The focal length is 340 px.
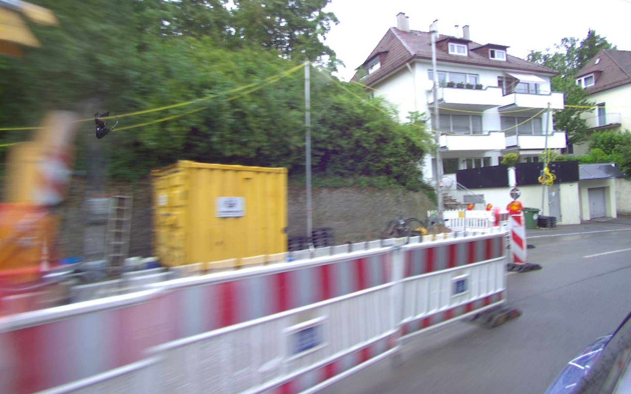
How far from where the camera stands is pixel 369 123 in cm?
1295

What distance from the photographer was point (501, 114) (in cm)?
2418

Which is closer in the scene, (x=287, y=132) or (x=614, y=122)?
(x=287, y=132)

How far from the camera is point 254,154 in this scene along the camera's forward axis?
39.2ft

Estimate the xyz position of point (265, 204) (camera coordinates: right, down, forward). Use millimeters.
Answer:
(-1147, 150, 7701)

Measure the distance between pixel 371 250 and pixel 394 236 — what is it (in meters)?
2.11

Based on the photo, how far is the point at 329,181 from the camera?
40.6 feet

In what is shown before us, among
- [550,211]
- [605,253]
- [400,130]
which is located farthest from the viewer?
[550,211]

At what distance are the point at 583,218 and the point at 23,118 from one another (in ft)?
89.7

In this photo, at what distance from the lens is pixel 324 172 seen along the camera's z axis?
12.7 meters

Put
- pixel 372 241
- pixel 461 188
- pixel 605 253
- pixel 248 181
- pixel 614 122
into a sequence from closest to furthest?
pixel 248 181 < pixel 605 253 < pixel 372 241 < pixel 461 188 < pixel 614 122

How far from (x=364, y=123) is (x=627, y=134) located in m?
26.1

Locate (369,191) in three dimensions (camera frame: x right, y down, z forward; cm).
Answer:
(212, -22, 1335)

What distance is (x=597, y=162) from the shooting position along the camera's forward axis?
22267mm

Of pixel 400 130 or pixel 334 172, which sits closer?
pixel 334 172

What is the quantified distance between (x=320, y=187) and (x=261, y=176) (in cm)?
464

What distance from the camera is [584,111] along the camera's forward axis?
32.8 meters

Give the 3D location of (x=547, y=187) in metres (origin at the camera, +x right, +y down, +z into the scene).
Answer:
(12.33, -0.50, 18.36)

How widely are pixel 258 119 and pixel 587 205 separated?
2239cm

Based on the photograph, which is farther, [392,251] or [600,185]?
[600,185]

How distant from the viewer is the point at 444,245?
1132 cm

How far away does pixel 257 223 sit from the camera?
761 centimetres

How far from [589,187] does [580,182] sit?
0.98 m
